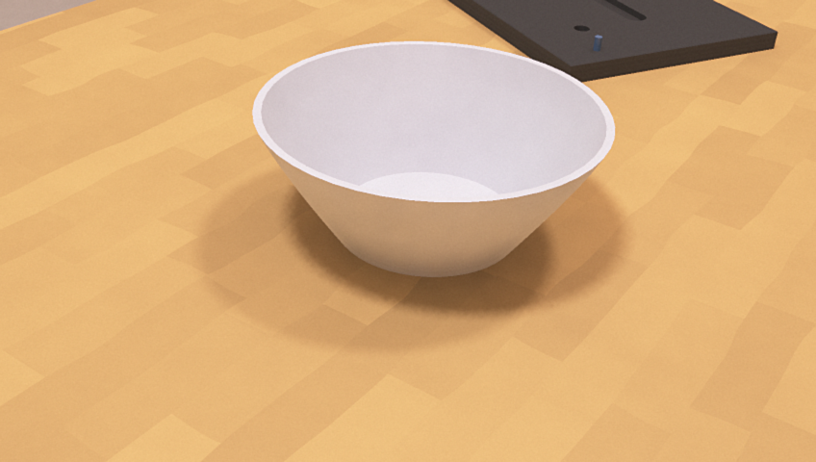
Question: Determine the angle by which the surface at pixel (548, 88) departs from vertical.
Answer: around 26°

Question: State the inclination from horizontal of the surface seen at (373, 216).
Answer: around 61°

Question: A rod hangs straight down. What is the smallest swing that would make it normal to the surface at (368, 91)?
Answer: around 59°

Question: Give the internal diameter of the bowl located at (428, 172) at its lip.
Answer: around 0.14 meters

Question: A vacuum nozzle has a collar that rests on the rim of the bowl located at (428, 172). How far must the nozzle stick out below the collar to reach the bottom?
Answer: around 0.05 meters

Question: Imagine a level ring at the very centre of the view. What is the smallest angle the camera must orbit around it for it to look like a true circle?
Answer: around 57°

